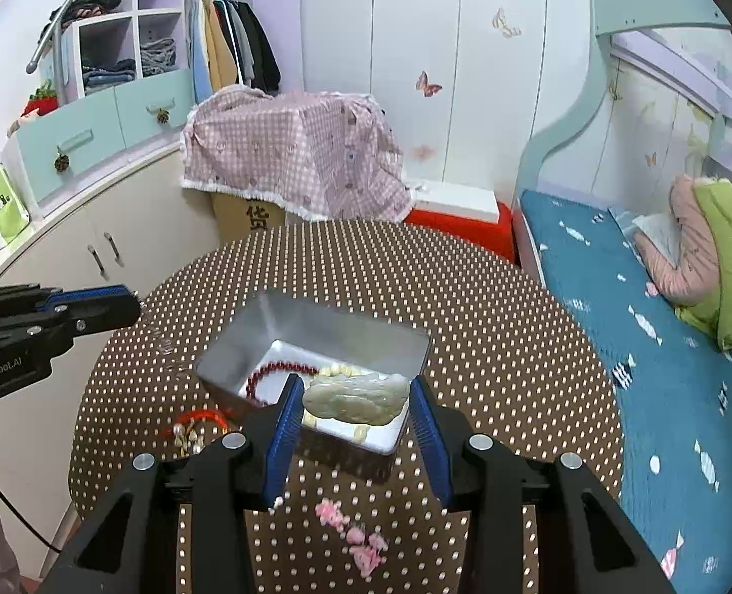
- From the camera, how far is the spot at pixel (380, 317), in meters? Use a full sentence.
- In camera coordinates, the spot at pixel (380, 317) has a depth of 0.321 meters.
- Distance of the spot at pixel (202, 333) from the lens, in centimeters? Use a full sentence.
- Along the camera's viewing axis, the spot at pixel (202, 333) is 29.9 centimeters out.
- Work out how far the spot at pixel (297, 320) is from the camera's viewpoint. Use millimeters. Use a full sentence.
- Measured from the camera, the spot at pixel (297, 320) is 256 millimeters away.
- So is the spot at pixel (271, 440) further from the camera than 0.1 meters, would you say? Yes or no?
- No
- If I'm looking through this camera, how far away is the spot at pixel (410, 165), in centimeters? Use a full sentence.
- The z-distance from the camera to the spot at pixel (410, 165) is 147.6 centimeters.
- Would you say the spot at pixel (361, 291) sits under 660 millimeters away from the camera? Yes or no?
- Yes
